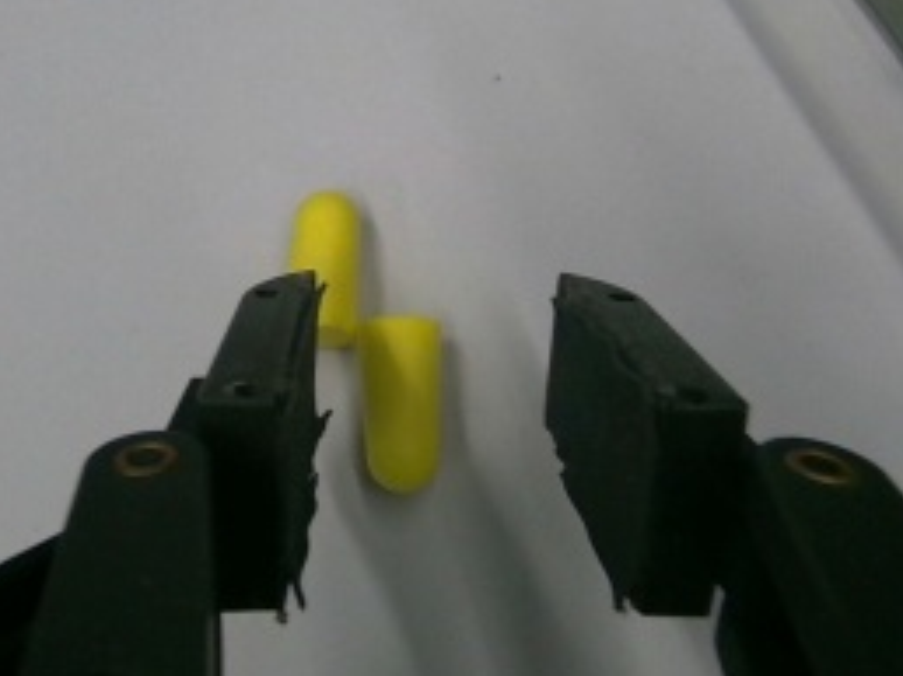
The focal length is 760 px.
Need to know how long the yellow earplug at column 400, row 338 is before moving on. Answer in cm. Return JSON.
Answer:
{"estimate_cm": 2.5}
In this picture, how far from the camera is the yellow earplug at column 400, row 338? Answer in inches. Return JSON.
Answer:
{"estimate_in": 4.3}
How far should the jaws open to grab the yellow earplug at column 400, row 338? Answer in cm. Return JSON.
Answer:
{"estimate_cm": 1.1}
